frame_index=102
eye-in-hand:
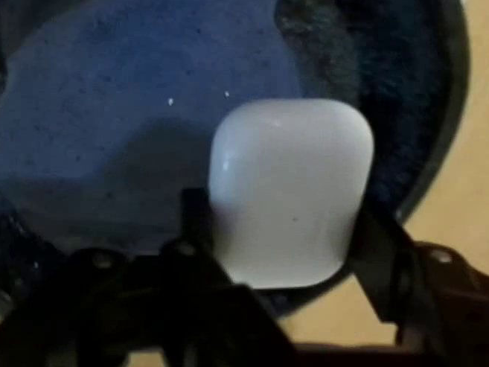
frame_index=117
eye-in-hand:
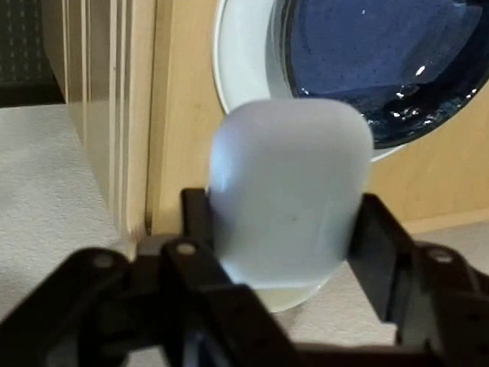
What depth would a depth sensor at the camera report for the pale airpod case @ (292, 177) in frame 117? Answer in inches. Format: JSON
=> {"result_in": 6.0}
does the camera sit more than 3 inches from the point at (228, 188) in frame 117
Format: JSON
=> {"result": true}
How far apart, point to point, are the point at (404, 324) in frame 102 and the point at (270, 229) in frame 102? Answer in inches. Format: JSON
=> {"result_in": 1.7}
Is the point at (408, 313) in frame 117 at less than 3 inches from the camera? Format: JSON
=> {"result": false}
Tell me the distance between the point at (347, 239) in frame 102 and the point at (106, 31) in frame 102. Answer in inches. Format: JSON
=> {"result_in": 4.2}
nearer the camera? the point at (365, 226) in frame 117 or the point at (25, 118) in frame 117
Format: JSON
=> {"result": "point at (365, 226) in frame 117"}
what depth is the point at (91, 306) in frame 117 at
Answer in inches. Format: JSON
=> {"result_in": 4.0}
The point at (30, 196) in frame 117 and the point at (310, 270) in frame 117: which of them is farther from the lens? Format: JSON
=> {"result": "point at (30, 196) in frame 117"}
